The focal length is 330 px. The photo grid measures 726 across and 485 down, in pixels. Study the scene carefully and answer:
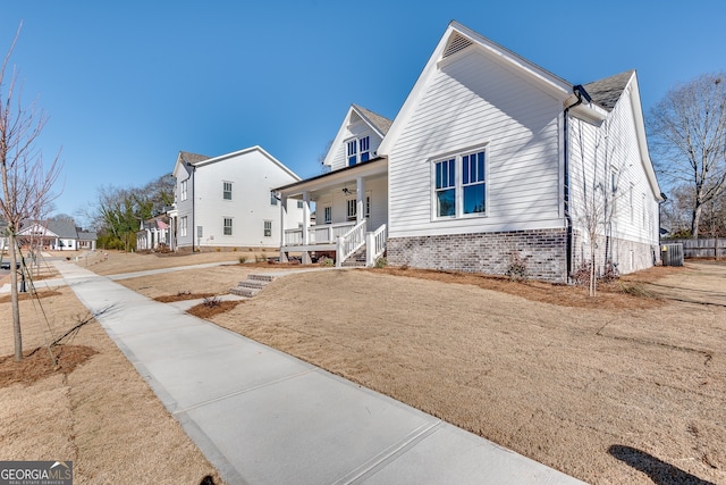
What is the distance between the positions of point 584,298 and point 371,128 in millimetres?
13563

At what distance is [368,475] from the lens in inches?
83.8

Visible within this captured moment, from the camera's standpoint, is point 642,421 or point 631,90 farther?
point 631,90

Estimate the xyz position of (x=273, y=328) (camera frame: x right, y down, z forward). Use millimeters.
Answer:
(-1632, 1580, 5965)

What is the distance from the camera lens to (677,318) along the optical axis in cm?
546

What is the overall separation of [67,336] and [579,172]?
12.3m

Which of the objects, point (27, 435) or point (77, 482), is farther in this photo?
point (27, 435)

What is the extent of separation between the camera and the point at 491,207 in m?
9.88

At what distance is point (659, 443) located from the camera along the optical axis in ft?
7.74

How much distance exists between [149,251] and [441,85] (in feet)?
121

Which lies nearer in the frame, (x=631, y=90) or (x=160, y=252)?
(x=631, y=90)

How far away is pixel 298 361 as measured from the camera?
4332mm

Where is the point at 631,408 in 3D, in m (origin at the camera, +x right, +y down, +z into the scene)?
(2.35, 1.45, 2.85)

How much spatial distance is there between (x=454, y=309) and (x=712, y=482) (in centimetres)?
432

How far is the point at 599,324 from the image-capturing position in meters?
5.24

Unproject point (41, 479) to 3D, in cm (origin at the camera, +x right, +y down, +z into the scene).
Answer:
(-217, 160, 220)

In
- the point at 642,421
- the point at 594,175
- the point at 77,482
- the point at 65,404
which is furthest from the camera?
the point at 594,175

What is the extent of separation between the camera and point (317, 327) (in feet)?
19.0

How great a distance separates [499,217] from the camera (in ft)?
31.8

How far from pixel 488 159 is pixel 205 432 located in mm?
9805

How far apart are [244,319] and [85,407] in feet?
12.0

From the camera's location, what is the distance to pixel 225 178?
95.5ft

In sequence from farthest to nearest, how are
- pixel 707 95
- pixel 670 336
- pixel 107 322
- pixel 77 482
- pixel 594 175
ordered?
pixel 707 95 → pixel 594 175 → pixel 107 322 → pixel 670 336 → pixel 77 482
